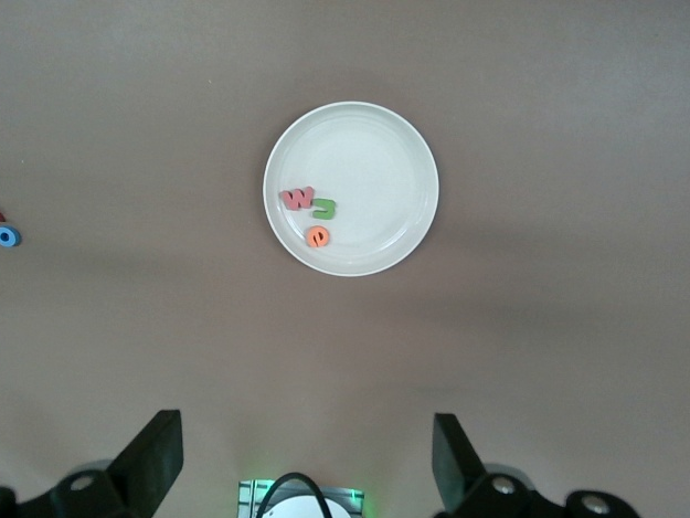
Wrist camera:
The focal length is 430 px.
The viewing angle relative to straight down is 19 deg.
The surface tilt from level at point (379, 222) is 2 deg.
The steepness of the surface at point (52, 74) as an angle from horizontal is 0 deg.
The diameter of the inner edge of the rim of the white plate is 7.4 in.
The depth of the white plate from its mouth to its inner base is 0.8 in.
